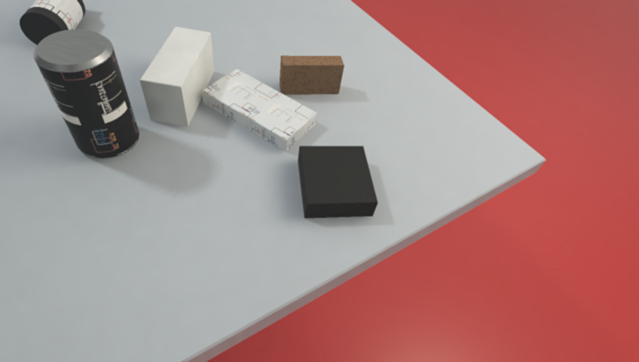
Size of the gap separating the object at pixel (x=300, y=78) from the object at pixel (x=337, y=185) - 12 cm
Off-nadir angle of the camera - 40°
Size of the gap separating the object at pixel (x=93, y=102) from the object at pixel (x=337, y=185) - 19 cm
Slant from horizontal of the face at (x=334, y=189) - 0°
